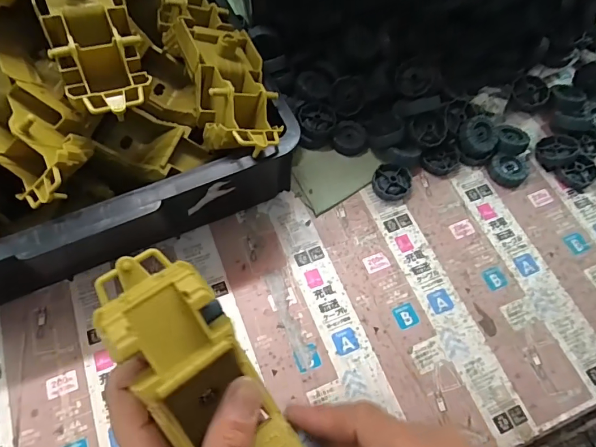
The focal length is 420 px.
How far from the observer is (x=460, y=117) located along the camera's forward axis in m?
0.440

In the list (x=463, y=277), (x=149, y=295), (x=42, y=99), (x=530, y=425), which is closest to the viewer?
(x=149, y=295)

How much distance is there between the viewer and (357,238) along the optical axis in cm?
41.0

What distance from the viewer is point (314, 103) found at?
447mm

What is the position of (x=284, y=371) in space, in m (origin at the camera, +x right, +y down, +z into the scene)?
(-0.011, 0.124, 0.352)

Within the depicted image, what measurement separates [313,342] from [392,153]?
20.3 centimetres

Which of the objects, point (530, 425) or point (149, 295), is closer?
point (149, 295)

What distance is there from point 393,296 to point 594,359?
0.175 metres

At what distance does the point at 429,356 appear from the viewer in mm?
361

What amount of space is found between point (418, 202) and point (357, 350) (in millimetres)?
163

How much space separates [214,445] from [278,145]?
212 millimetres

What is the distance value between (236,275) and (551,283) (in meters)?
0.293

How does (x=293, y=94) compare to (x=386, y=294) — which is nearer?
(x=386, y=294)

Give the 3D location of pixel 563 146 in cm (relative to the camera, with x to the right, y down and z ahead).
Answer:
(27.3, -7.9, 43.3)

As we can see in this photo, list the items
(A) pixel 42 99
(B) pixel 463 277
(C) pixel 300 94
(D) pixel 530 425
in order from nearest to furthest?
(A) pixel 42 99 → (D) pixel 530 425 → (B) pixel 463 277 → (C) pixel 300 94

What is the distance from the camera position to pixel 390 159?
430 millimetres

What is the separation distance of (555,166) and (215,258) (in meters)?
0.356

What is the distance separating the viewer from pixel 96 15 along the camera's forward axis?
28.9 cm

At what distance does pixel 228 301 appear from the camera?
377 mm

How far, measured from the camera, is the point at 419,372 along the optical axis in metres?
0.355

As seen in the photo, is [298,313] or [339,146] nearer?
[298,313]

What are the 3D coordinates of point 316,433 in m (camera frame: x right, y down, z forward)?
(0.011, 0.121, 0.244)

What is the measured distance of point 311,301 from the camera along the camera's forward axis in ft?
1.246
